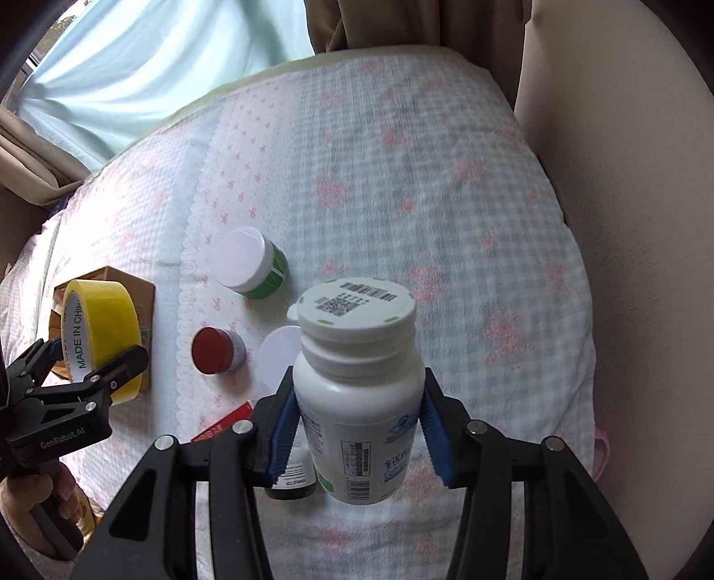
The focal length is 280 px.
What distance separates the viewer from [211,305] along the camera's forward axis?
0.318m

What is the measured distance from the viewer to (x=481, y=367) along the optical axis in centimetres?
23.9

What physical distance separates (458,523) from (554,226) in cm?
35.3

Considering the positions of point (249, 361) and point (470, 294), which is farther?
point (249, 361)

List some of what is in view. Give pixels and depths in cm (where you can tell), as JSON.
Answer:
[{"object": "white pill bottle", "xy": [357, 370], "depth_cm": 7.9}, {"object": "dark bottle", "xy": [292, 477], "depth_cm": 21.0}, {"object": "white round lid", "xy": [279, 357], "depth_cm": 24.5}, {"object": "beige headboard", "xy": [625, 223]}, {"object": "red flat packet", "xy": [222, 425]}, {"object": "red-lidded jar", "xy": [216, 350], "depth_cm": 26.3}]

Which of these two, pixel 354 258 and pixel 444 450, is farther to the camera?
pixel 354 258

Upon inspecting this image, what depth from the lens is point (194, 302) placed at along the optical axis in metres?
0.325

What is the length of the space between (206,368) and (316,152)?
307mm

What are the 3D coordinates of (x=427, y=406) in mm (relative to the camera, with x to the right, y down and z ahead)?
(25, 37, 94)

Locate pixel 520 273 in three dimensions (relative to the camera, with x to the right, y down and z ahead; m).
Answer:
(0.171, -0.034, 0.250)

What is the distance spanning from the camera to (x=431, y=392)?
0.312ft

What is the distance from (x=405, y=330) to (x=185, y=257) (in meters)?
0.382

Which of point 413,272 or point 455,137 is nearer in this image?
point 413,272

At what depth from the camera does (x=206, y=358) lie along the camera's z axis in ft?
0.867

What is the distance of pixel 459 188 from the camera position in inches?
11.09

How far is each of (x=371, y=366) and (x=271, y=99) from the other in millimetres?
534

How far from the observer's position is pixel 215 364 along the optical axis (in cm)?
26.1

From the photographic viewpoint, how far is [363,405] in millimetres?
79
